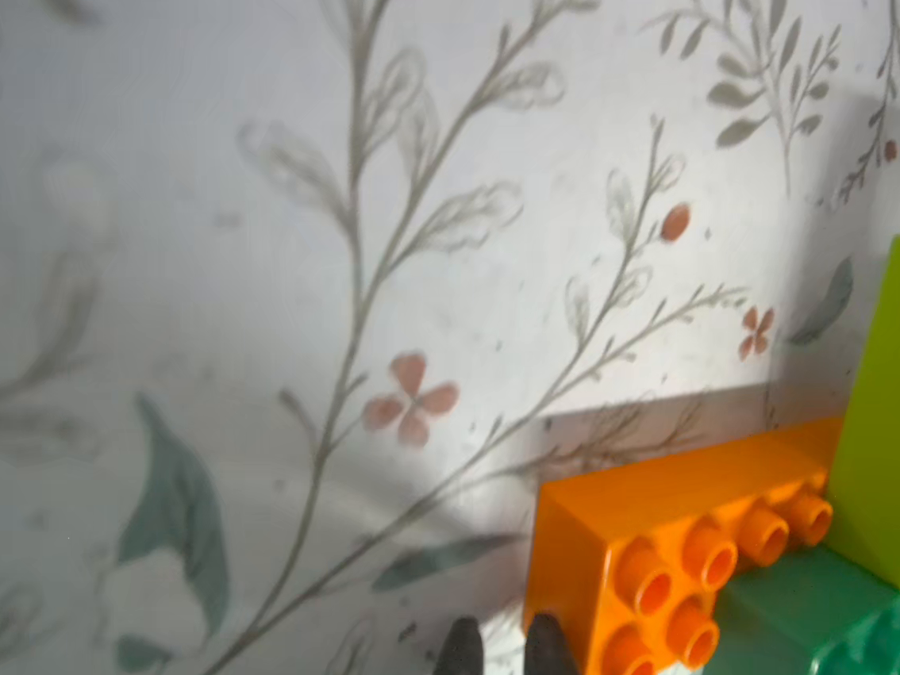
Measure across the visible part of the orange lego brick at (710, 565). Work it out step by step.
True size ~ 5.9 cm
Opposite edges: (524, 608), (820, 540)
Size in the image = sqrt((820 - 524)**2 + (608 - 540)**2) = 304 px
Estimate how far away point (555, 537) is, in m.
0.088
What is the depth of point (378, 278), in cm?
6.9
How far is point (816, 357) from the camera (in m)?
0.124
